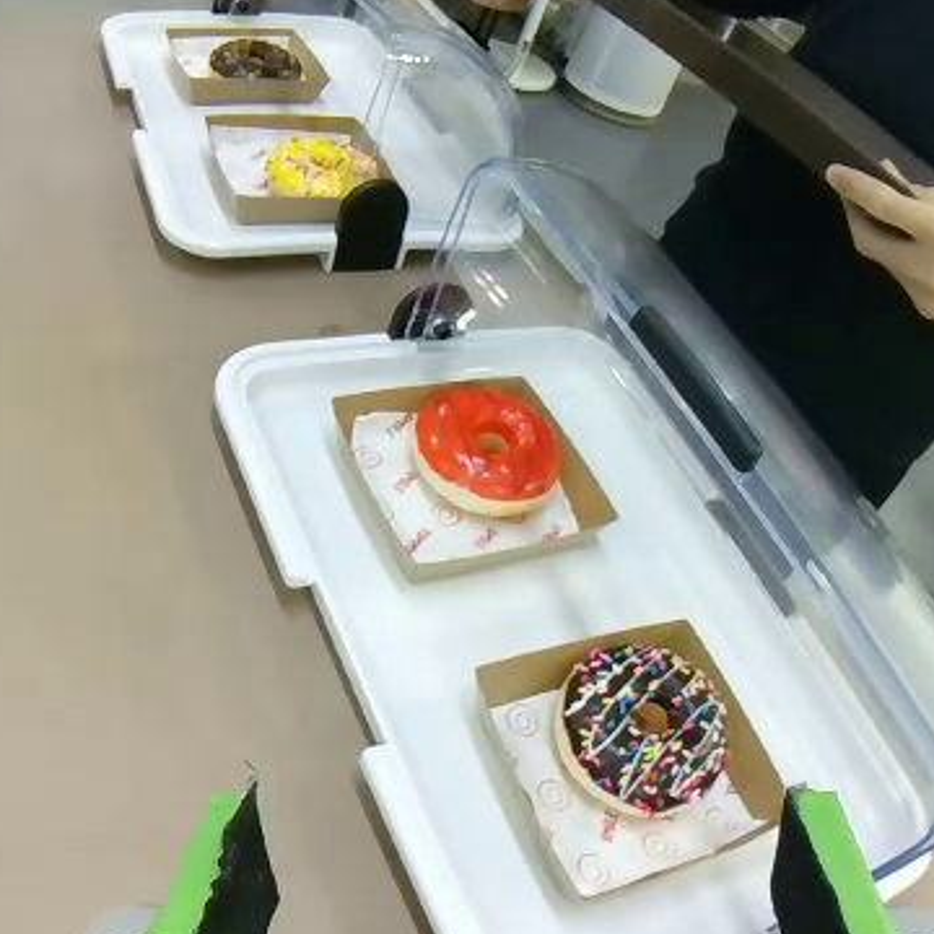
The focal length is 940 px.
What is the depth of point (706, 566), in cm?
60.0
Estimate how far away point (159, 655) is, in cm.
45.4
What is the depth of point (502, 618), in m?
0.527
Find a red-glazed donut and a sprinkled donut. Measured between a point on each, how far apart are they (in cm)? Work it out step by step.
Red-glazed donut: at (486, 452), depth ≈ 56.6 cm
Sprinkled donut: at (642, 714), depth ≈ 47.4 cm
Offset in the image plane ≈ 16.5 cm
Depth offset = 56.6 − 47.4 = 9.2 cm
Straight-line distance = √(offset in the image plane² + depth offset²) = √(16.5² + 9.2²) = 18.9 cm
